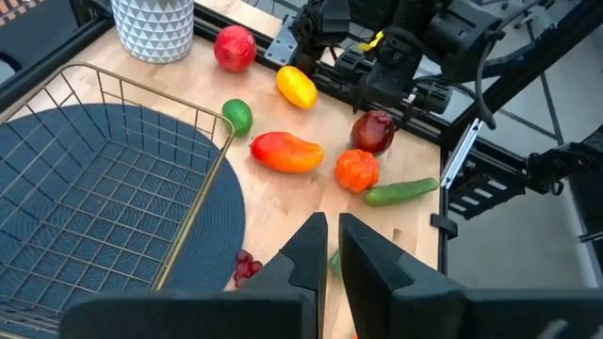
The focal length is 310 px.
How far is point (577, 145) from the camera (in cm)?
61.0
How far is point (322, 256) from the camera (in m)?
0.073
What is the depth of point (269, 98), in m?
0.609
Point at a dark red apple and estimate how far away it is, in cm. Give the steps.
Location: (373, 130)
Edges: (367, 150), (380, 111)
Size in the image = sqrt((380 - 367)^2 + (150 - 111)^2) = 41 px
Real size: about 7.4 cm
Distance from the camera = focal length * real size / size in the image = 310 * 7.4 / 41 = 56.0 cm
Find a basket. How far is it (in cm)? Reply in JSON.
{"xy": [109, 164], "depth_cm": 44.5}
